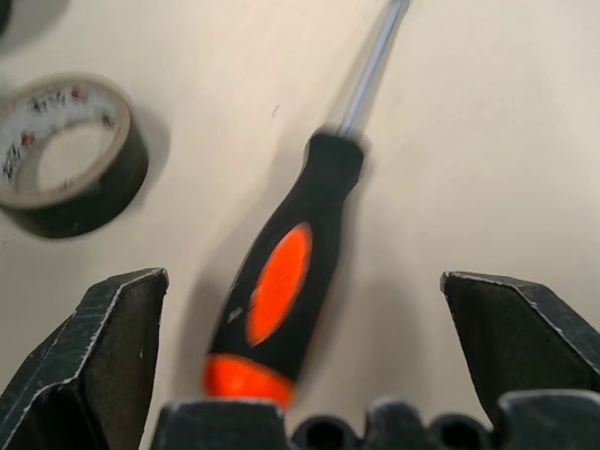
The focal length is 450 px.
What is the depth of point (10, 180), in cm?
14.1
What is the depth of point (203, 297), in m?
0.127
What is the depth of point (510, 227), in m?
0.133
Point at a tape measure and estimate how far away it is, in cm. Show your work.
Pixel: (57, 105)
Opposite edges: (28, 87), (84, 232)
Size in the image = √((84 - 28)² + (232 - 87)²) = 155 px
Real size ≈ 5.0 cm
Distance = focal length · real size / size in the image = 450 · 5.0 / 155 = 14.5 cm
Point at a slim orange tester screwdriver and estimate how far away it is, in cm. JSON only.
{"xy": [266, 324], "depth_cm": 10.7}
